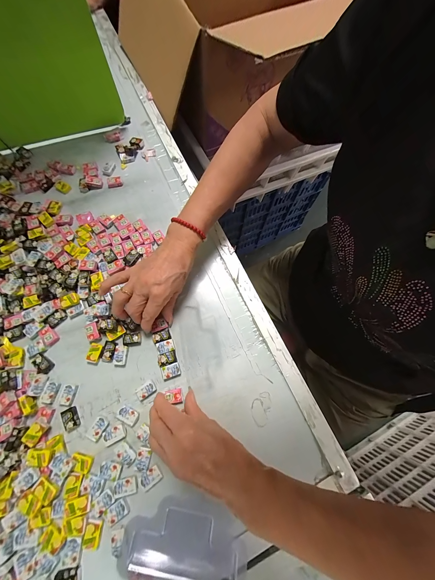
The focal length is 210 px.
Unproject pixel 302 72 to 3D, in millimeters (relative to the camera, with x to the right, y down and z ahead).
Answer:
(88, -225, 223)

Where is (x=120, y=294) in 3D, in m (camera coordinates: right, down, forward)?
(-0.127, 0.006, 0.282)

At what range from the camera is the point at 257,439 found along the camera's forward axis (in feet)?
0.936

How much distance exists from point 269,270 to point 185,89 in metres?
0.380

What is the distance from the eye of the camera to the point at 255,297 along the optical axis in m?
0.344

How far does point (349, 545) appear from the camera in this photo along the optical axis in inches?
6.41

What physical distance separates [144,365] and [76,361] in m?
0.099

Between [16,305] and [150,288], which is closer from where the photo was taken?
[150,288]

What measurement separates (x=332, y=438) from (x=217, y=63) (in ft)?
2.091

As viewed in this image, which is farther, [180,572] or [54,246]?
[54,246]

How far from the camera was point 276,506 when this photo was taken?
0.185 m

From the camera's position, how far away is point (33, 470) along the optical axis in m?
0.259

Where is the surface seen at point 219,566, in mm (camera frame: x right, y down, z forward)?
(2, 313, 244)

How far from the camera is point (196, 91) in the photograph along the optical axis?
0.416 meters

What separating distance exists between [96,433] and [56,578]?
13.9cm

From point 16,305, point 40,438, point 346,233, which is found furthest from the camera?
point 16,305

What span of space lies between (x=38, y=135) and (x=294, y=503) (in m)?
0.673

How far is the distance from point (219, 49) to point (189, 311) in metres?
0.455

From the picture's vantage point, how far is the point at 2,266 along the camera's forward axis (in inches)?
13.34

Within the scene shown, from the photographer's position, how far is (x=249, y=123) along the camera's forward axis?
0.281m

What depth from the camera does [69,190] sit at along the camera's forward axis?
40.7cm

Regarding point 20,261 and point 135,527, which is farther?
point 20,261

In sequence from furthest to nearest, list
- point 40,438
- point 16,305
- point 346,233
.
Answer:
1. point 16,305
2. point 40,438
3. point 346,233
